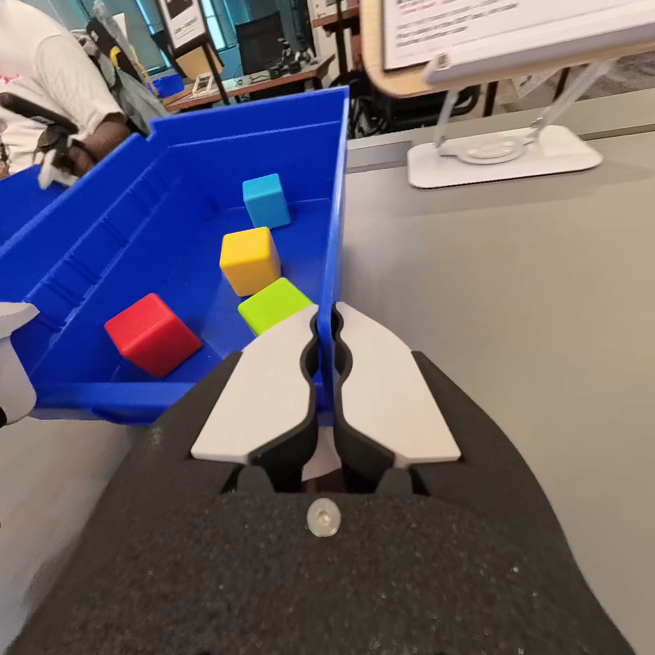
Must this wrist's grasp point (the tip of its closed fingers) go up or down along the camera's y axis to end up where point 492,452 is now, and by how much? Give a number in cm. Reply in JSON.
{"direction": "down", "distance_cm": 3.9}

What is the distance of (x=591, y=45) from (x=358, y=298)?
30.4 cm

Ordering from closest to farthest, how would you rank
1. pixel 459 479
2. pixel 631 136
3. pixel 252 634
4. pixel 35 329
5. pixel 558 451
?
pixel 252 634 < pixel 459 479 < pixel 558 451 < pixel 35 329 < pixel 631 136

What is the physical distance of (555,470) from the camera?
14.9 cm

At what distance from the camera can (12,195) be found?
566 millimetres

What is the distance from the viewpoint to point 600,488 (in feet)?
0.462

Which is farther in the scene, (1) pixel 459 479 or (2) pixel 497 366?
(2) pixel 497 366

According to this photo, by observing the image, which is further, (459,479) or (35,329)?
(35,329)

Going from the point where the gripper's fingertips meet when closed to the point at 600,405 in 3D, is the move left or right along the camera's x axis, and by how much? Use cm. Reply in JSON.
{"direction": "right", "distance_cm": 16.5}

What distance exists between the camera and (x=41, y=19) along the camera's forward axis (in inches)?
30.11

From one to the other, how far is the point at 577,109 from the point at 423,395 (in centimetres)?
66.6

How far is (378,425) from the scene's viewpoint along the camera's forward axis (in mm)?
70

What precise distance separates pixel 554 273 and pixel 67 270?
39.0cm

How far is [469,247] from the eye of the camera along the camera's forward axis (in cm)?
28.4

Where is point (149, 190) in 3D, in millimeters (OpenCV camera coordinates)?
(-177, -137, 274)

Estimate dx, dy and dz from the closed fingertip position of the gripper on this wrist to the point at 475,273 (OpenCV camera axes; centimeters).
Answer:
(14.0, -4.2, 11.5)

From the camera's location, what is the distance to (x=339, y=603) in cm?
4.0

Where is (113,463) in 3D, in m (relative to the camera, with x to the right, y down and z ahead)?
(-0.158, 0.100, 0.203)

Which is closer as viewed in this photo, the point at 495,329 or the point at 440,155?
the point at 495,329

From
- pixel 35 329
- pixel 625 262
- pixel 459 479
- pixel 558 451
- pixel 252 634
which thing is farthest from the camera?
pixel 625 262

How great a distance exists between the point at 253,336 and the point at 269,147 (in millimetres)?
209

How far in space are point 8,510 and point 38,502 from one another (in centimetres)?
2.2

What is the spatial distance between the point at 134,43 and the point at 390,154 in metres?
5.395

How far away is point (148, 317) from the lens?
19.8cm

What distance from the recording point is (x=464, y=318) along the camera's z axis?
227mm

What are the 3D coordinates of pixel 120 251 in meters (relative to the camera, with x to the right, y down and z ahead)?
(-0.182, -0.067, 0.242)

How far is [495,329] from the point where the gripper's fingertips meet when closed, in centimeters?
15.0
